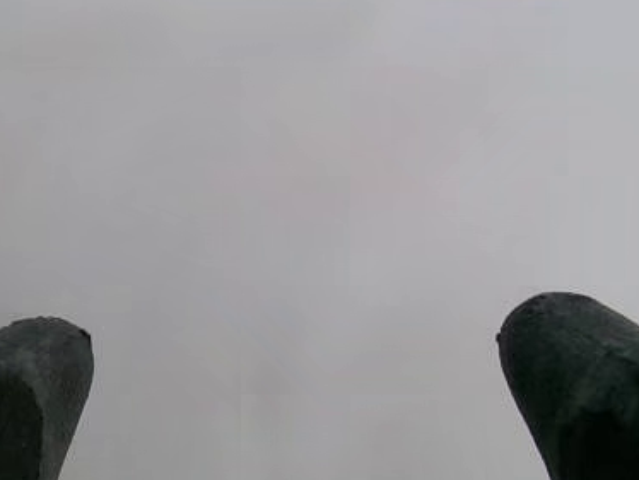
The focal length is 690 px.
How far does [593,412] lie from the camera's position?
0.260 feet

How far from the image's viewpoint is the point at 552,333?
3.68 inches

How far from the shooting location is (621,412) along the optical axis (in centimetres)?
7.5

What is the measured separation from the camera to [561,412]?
8.6cm

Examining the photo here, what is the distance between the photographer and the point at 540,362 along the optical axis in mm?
94

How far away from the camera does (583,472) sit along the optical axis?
0.082m

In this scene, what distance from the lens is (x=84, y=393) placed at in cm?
9.9

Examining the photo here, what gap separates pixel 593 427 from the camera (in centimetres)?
7.9

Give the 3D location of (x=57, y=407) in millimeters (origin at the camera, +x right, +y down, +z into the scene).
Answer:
(-33, 21, 84)

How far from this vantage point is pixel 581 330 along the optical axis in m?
0.089
